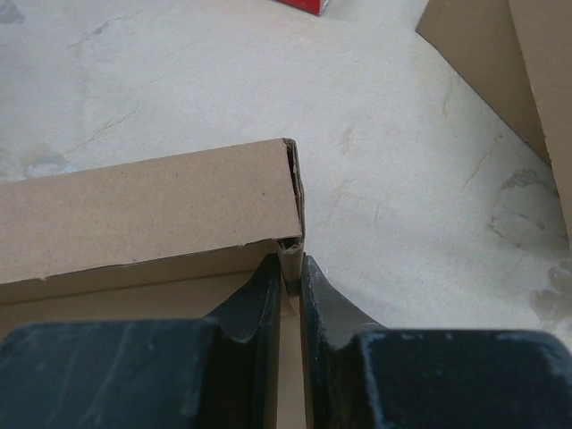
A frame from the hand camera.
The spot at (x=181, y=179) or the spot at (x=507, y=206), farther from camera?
the spot at (x=507, y=206)
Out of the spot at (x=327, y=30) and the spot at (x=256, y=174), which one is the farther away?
the spot at (x=327, y=30)
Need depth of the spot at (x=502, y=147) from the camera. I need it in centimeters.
about 24.2 cm
